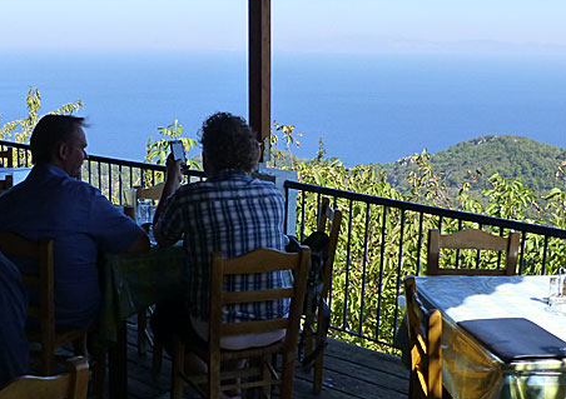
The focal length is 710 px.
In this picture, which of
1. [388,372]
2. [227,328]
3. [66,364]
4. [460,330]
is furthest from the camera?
[388,372]

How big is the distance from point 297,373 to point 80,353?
4.15 ft

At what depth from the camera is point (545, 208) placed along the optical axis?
338 inches

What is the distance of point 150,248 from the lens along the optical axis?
3093mm

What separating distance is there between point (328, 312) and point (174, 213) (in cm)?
110

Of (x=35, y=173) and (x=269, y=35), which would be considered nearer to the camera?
(x=35, y=173)

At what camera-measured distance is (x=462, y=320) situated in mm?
2391

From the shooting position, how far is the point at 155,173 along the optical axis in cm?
584

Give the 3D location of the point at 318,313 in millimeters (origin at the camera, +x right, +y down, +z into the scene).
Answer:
(182, 590, 3685)

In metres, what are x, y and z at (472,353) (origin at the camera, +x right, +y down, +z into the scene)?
(0.59, 0.48, 2.25)

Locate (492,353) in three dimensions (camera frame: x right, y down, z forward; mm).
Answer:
(616, 455, 2134)

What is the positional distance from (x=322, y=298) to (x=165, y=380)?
3.09 ft

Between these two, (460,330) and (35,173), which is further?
(35,173)

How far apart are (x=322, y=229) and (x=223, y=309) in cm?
114

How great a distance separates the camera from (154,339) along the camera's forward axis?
3574 millimetres

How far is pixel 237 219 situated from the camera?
2940 millimetres

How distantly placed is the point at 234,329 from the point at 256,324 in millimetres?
92

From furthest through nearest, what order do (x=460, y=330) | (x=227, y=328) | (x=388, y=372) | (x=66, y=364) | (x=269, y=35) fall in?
(x=269, y=35) → (x=388, y=372) → (x=227, y=328) → (x=460, y=330) → (x=66, y=364)

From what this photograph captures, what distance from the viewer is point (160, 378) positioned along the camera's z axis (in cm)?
374

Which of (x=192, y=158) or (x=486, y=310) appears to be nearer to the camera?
(x=486, y=310)

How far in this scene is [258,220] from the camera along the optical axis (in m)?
2.99

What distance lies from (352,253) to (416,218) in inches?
48.1

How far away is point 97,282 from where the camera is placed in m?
3.07
